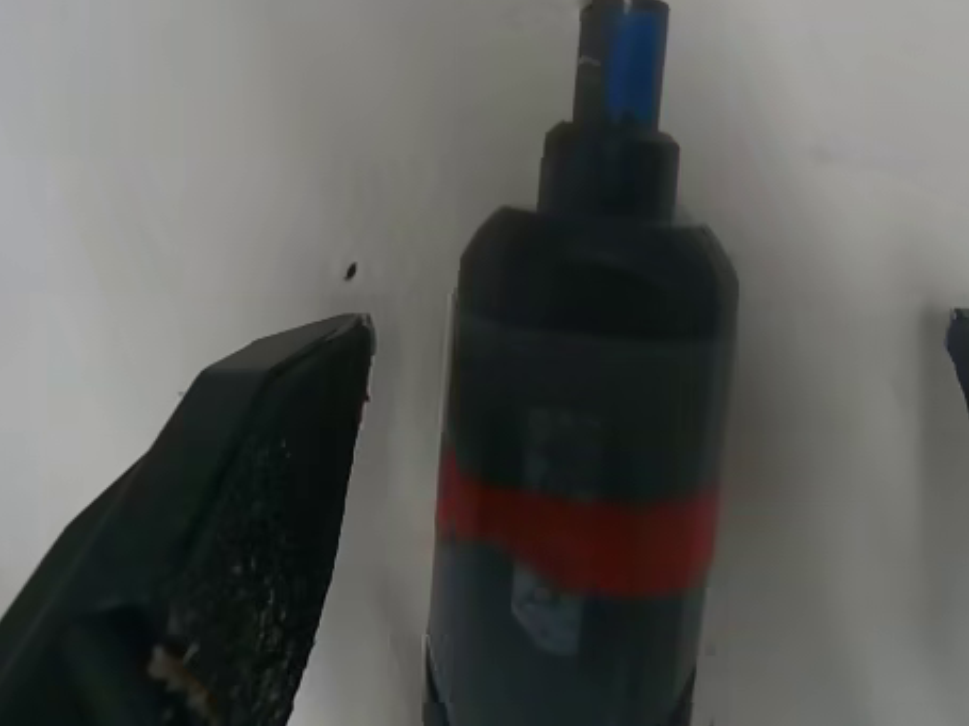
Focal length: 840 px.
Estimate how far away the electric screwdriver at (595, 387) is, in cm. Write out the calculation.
Real span ≈ 3.1 cm
Endpoints: (448, 374), (726, 399)
Span in the image = √((726 - 448)² + (399 - 374)²) = 279 px
Depth = focal length · real span / span in the image = 840 · 3.1 / 279 = 9.3 cm
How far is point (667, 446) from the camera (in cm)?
8.7
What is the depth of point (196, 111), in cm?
12.4
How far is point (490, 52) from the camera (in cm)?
11.5
